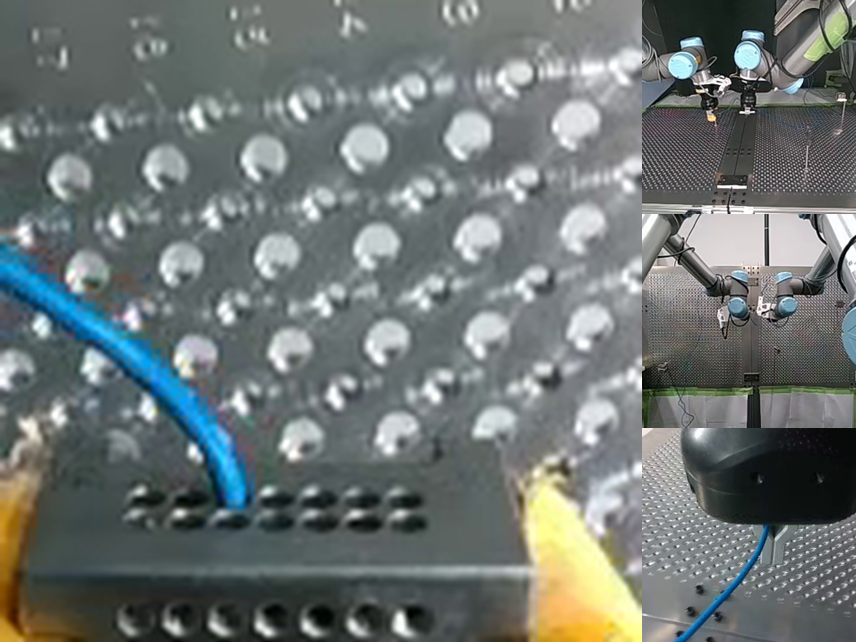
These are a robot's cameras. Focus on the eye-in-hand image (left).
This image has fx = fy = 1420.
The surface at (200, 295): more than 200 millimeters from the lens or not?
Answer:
Yes
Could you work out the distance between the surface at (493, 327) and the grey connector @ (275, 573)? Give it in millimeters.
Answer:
179 millimeters
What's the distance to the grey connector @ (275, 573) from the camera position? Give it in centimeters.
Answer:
11.0 centimeters
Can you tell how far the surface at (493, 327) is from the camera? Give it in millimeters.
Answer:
284 millimeters
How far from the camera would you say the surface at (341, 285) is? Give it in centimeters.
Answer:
28.6 centimeters
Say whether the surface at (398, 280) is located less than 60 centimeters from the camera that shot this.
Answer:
Yes
